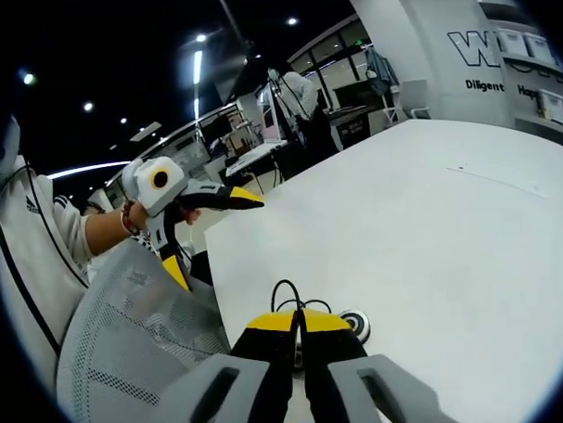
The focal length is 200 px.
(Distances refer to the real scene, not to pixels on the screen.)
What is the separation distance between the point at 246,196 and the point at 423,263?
0.254 metres

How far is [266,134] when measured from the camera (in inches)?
34.47

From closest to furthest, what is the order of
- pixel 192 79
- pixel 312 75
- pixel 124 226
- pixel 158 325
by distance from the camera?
pixel 158 325, pixel 124 226, pixel 192 79, pixel 312 75

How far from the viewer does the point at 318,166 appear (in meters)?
0.690

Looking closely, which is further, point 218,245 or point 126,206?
point 218,245

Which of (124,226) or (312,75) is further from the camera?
(312,75)

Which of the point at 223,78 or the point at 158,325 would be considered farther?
the point at 223,78

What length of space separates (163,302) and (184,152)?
552.3cm

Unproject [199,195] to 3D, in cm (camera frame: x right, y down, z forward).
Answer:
(-11.8, -2.4, 26.7)

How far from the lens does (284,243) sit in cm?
37.6

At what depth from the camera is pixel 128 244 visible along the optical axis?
0.252 metres

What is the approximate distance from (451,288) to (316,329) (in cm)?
19.6

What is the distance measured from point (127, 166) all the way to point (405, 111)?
2492 mm

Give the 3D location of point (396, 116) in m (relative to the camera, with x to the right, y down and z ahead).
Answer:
(1.435, -1.226, 1.972)

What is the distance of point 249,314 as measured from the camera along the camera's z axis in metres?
0.258

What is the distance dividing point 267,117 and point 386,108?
202.6cm

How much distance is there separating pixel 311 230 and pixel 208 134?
3.646m

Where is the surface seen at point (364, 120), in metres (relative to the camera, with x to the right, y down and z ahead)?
(0.960, -1.093, 2.003)

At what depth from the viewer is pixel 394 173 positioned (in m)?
0.425

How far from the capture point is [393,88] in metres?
1.753

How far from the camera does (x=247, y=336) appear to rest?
0.071m

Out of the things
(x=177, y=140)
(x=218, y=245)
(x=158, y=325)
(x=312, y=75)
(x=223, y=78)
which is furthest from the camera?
(x=177, y=140)

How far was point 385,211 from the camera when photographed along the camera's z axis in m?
0.326
